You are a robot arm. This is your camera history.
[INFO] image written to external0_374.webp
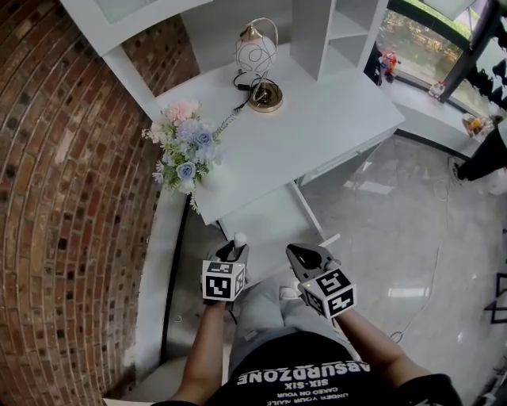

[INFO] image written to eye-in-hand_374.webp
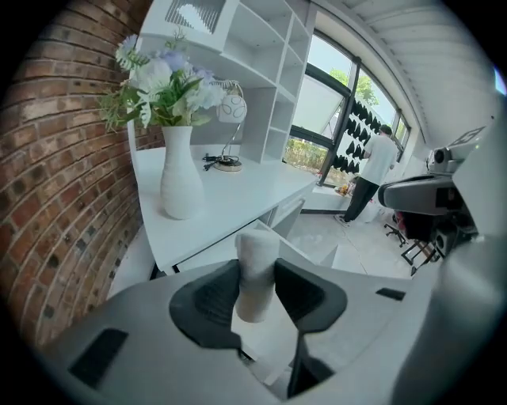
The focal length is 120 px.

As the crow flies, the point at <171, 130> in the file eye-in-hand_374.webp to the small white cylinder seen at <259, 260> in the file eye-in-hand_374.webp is 9 inches.
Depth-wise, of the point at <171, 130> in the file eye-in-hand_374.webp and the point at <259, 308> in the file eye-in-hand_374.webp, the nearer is the point at <259, 308> in the file eye-in-hand_374.webp.
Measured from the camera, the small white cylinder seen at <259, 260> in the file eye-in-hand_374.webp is 4 inches away.
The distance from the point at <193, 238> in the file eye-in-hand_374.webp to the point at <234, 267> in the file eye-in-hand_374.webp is 7 inches.
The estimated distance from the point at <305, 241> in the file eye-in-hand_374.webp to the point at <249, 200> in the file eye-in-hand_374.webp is 48 inches.
